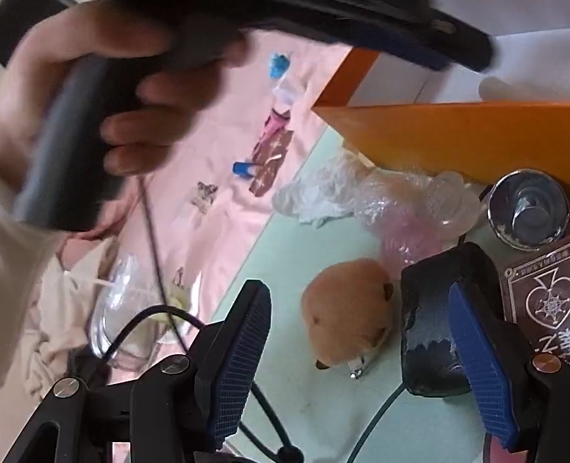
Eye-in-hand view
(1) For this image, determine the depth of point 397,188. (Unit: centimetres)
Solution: 20.0
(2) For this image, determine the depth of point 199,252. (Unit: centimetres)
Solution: 64.6
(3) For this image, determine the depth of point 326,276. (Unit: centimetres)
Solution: 20.4
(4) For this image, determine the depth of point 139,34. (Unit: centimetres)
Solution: 10.6
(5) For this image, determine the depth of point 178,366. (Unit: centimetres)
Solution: 8.3
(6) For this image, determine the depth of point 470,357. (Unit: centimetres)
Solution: 9.0
